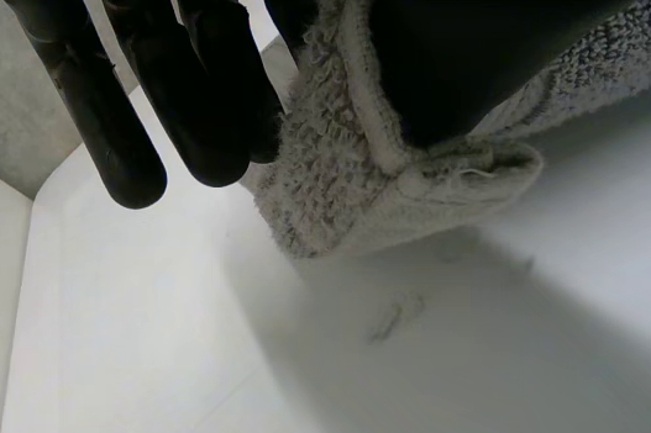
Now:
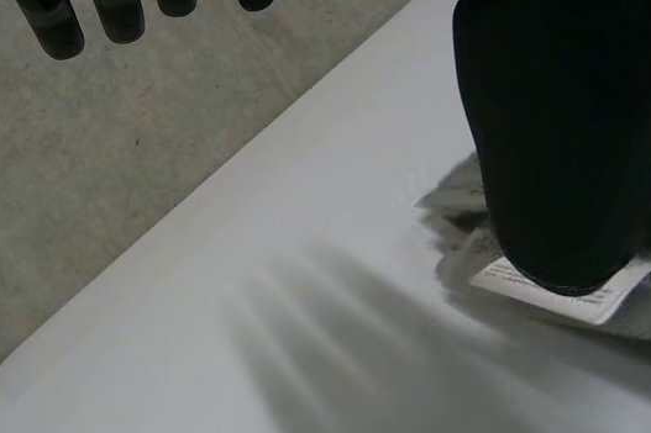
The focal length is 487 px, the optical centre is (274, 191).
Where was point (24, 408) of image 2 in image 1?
[82, 200]
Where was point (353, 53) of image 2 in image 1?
out of view
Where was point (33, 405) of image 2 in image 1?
[91, 195]
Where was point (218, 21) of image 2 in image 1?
out of view
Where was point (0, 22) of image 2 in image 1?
out of view
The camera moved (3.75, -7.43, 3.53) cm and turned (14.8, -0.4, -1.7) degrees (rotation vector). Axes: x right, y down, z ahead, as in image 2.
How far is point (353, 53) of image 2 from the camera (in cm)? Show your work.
Same point in image 1: out of view, so can't triangulate
Estimated depth ≈ 70.3 cm
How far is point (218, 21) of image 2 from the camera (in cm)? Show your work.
Same point in image 1: out of view, so can't triangulate
Estimated depth ≈ 64.2 cm
